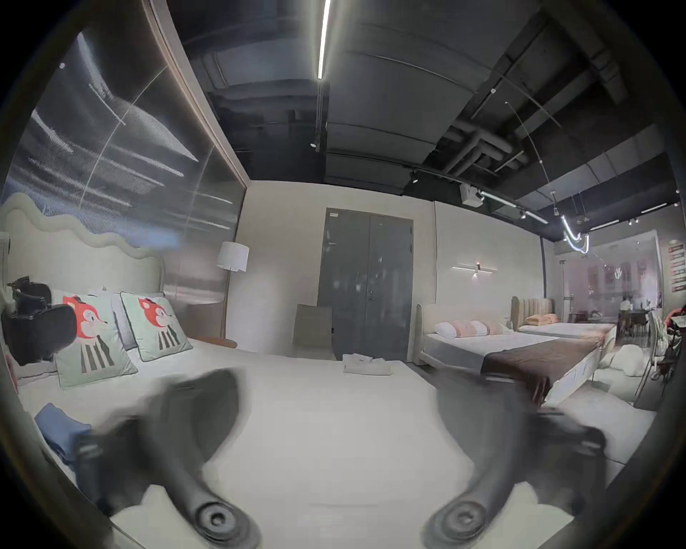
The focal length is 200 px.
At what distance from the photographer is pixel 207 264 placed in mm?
2130

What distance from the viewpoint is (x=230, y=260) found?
2053 mm

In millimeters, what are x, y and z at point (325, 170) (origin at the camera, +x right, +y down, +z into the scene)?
(-277, -1635, 2879)

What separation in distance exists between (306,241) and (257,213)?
935 mm

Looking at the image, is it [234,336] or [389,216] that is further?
[389,216]

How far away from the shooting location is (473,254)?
325.2 centimetres

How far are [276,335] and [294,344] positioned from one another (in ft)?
3.295

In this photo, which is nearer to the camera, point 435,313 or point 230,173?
point 230,173

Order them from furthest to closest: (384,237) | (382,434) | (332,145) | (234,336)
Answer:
1. (384,237)
2. (234,336)
3. (332,145)
4. (382,434)

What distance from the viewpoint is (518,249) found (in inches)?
134.31

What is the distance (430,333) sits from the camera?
2735 millimetres

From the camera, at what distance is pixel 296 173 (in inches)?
122.36

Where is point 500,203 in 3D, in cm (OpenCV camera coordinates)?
(321.2, -147.8, 315.8)

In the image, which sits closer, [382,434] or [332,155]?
[382,434]

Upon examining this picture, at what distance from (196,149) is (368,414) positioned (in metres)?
2.576

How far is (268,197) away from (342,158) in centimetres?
135.5

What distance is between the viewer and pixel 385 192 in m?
3.187

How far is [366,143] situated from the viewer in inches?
84.15

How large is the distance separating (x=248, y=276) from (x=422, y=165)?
295.2 centimetres

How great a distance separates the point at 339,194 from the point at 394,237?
3.707 ft

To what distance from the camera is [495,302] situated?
3.181 meters

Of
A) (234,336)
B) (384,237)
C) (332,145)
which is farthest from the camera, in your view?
(384,237)

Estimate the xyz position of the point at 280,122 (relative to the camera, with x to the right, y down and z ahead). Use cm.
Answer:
(-106.1, -258.1, 269.4)
